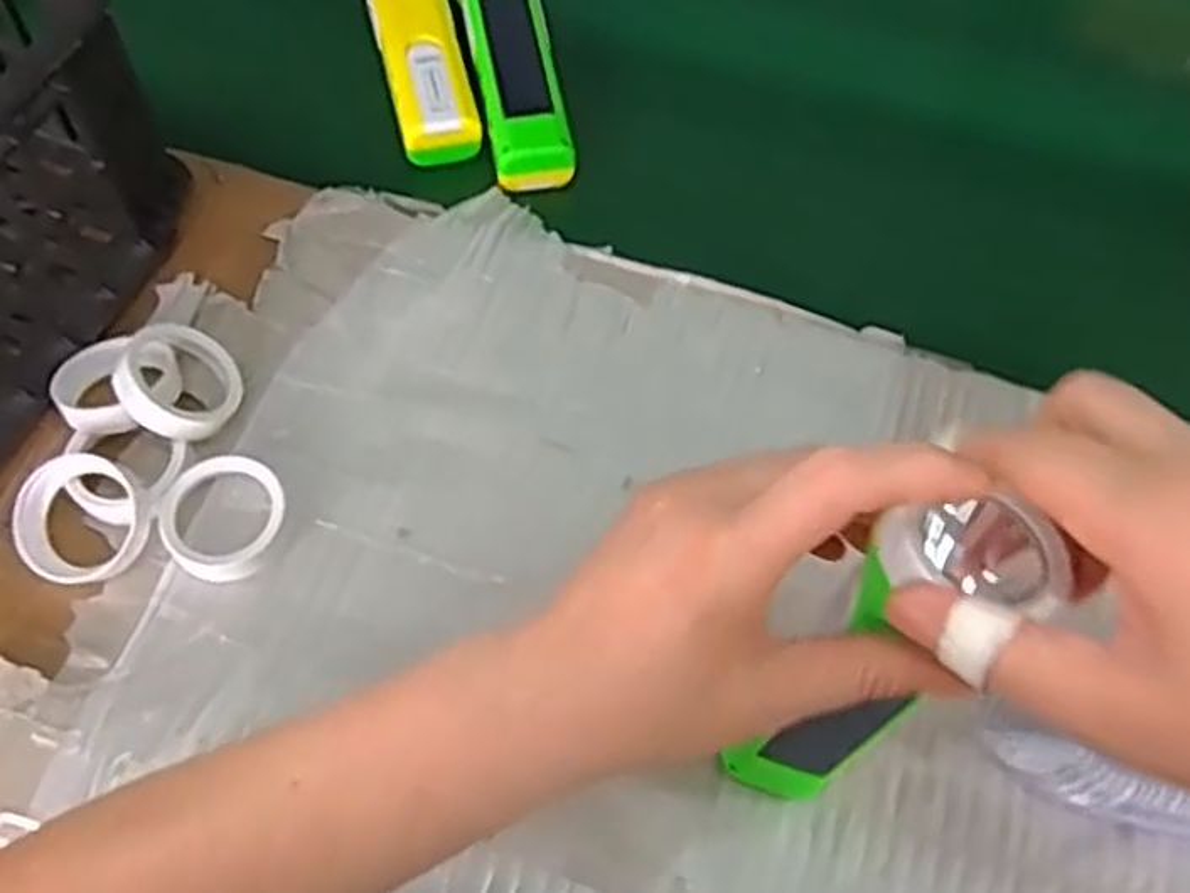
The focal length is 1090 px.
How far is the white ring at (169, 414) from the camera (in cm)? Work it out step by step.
Endpoints: (111, 383), (243, 383)
Physical size ≈ 5.9 cm
Apparent size = 243 - 111 = 132 px
Depth = focal length × physical size / apparent size = 1090 × 5.9 / 132 = 48.7 cm
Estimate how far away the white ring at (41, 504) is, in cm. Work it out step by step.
Endpoints: (11, 519), (151, 519)
Physical size ≈ 5.9 cm
Apparent size = 151 - 11 = 140 px
Depth = focal length × physical size / apparent size = 1090 × 5.9 / 140 = 45.9 cm
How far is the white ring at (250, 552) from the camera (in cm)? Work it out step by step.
Endpoints: (157, 513), (285, 513)
Physical size ≈ 5.5 cm
Apparent size = 285 - 157 = 128 px
Depth = focal length × physical size / apparent size = 1090 × 5.5 / 128 = 46.8 cm
